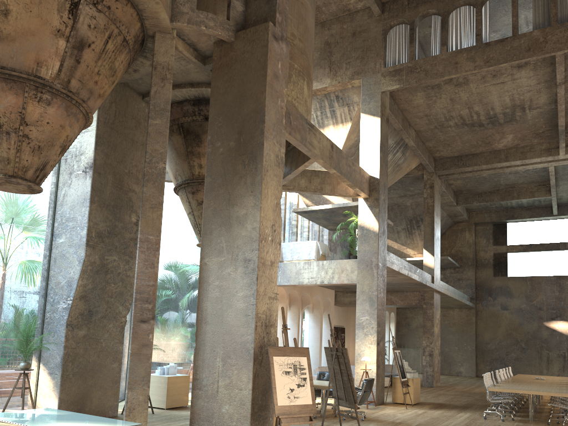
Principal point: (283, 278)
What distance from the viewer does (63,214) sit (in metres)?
9.07

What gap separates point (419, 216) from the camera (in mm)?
25358

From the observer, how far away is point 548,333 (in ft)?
84.6

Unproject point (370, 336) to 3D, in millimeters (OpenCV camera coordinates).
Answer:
(2333, 1555, 13182)

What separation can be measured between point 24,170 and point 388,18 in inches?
458

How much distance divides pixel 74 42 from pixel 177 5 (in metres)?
1.82

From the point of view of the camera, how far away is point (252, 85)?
750 centimetres

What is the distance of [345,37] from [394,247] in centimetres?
1439

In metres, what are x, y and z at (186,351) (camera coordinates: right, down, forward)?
(-10.43, 7.77, 52.25)

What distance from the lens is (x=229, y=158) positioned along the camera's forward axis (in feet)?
24.7

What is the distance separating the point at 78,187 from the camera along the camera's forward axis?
8.96m

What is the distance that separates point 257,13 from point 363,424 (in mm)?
7759

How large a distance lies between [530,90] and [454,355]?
16.6 metres

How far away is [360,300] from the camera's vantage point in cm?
1345

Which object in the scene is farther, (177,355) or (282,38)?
(177,355)

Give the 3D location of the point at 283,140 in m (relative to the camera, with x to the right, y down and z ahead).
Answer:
(0.00, -2.21, 7.75)

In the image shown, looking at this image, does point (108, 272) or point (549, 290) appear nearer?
point (108, 272)

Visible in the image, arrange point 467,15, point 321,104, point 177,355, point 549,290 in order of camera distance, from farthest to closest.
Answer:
point 177,355, point 549,290, point 321,104, point 467,15

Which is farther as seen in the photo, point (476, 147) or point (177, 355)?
point (177, 355)

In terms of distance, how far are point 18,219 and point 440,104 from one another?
3585cm

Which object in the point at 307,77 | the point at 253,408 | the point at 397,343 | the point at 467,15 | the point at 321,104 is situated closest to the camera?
the point at 253,408

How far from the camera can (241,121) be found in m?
7.51

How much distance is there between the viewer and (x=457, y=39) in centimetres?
1335
